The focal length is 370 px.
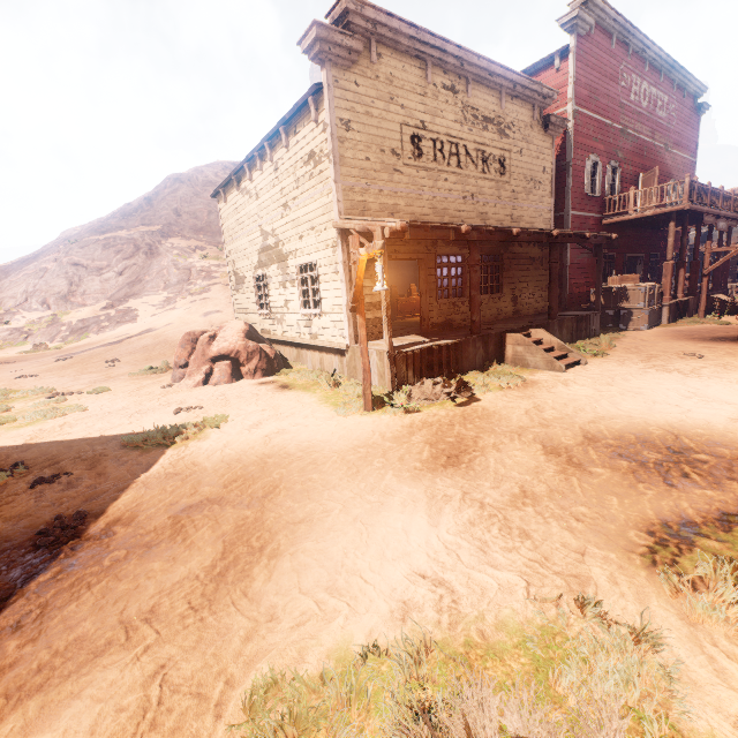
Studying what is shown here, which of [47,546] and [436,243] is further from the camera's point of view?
[436,243]

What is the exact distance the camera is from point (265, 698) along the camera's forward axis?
2.21m

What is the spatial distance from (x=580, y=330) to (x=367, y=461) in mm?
12028

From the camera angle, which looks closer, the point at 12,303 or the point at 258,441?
the point at 258,441

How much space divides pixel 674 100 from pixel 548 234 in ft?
61.4

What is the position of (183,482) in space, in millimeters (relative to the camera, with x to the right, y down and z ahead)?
(-2525, 1550, 5035)

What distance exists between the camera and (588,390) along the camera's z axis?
25.4ft

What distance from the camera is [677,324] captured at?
15672mm

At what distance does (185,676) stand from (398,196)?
1049 cm

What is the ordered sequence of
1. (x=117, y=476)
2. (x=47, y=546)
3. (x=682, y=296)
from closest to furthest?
(x=47, y=546) < (x=117, y=476) < (x=682, y=296)

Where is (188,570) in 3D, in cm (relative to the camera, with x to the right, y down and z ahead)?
(-164, 183, 335)

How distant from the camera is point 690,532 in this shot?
3.38 metres

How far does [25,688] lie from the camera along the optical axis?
94.2 inches

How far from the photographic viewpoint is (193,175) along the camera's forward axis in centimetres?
5306

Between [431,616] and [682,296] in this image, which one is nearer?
[431,616]

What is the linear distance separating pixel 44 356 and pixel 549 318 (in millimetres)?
25907

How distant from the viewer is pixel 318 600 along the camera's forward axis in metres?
2.93

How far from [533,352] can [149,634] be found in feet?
31.5

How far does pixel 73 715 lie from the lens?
2.21m

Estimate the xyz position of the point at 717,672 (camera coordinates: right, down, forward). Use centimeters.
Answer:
(207, 180, 219)

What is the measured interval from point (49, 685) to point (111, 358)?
1887cm

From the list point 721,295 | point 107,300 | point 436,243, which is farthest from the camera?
point 107,300

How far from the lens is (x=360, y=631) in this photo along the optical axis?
8.56 feet
